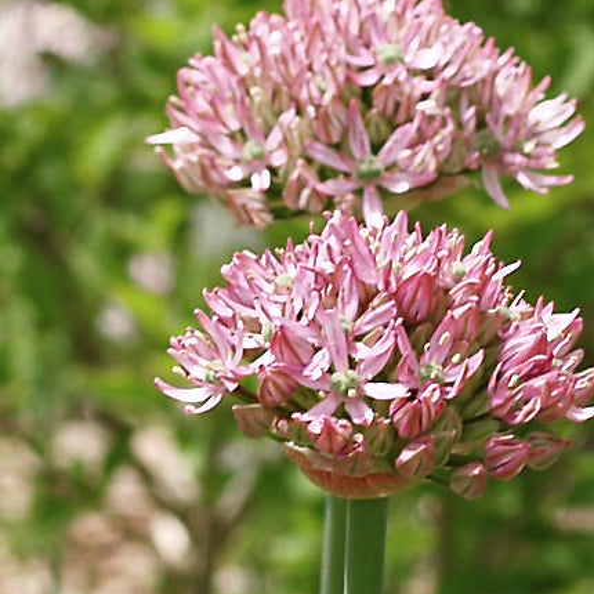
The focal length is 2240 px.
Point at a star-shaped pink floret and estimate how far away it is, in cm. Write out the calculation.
Position in the image: (372, 165)
Edges: (310, 155), (435, 167)
Apparent size = sqrt((435 - 310)^2 + (167 - 155)^2) = 126 px
Real size ≈ 1.8 cm
Distance = focal length * real size / apparent size = 2240 * 1.8 / 126 = 32.0 cm
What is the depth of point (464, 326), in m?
0.28
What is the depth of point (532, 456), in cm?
28.7
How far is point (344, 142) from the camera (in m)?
0.32
